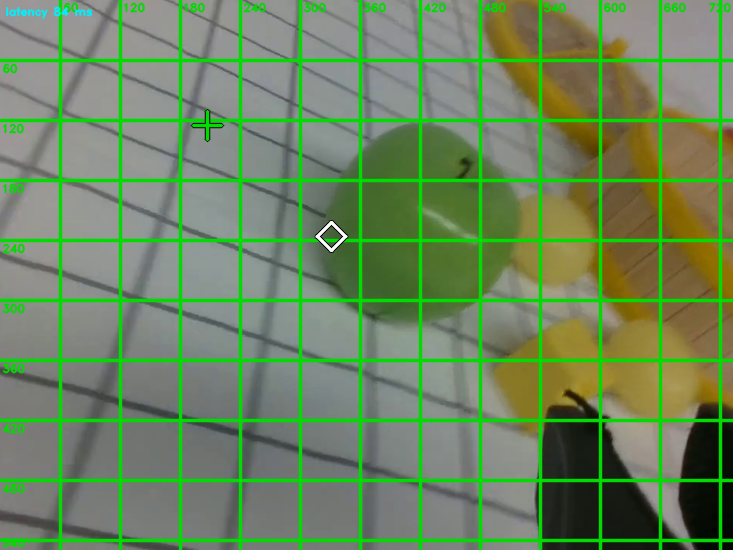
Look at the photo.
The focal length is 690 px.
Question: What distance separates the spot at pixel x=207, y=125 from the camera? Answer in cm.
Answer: 31.3 centimetres.

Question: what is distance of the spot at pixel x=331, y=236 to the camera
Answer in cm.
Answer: 28.1 centimetres.

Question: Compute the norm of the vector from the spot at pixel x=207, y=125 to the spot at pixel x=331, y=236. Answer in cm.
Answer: 8.4 centimetres.

